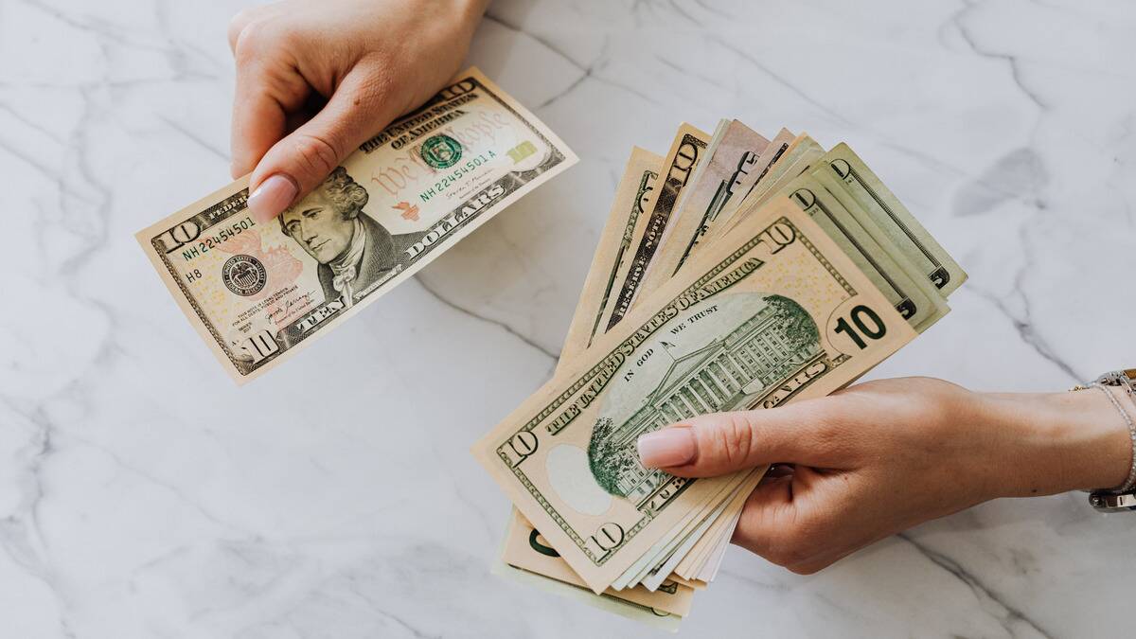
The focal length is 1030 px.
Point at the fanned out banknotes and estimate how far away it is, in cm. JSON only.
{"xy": [702, 343], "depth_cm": 39.3}
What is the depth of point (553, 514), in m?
0.39
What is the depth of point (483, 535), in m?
0.43
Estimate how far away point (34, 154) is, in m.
0.46
